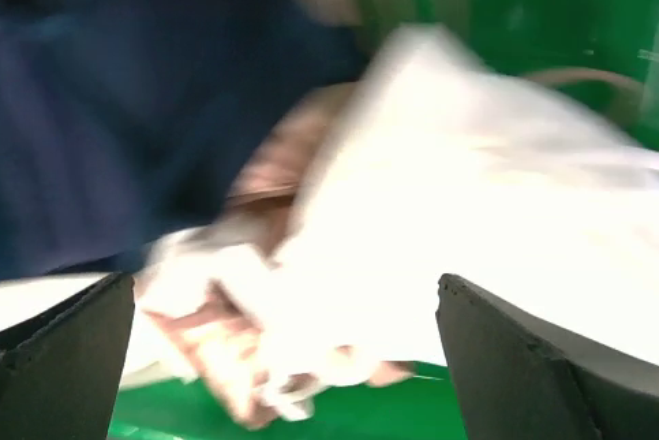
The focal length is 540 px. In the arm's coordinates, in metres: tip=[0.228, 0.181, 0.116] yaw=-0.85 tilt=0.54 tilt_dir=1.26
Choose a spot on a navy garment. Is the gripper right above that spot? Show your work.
Navy garment: at (66, 86)
Spot straight below the gripper: (324, 218)
Offset right in the picture ≈ -0.085 m
Offset up in the picture ≈ 0.048 m
Picture right, in the arm's axes = (cos(yaw), sin(yaw)) = (cos(-0.85), sin(-0.85)) = (0.660, -0.751)
Picture up, in the arm's axes = (-sin(yaw), cos(yaw)) = (0.751, 0.660)
Move = offset right · picture right + offset up · picture up = -0.085 · (0.660, -0.751) + 0.048 · (0.751, 0.660) = (-0.020, 0.096) m
New position = tip + move = (0.228, 0.181) + (-0.020, 0.096) = (0.208, 0.277) m
Distance to move = √((-0.020)² + 0.096²) = 0.098 m
Lined up (within 0.02 m)? 0.098 ≥ 0.02, so no
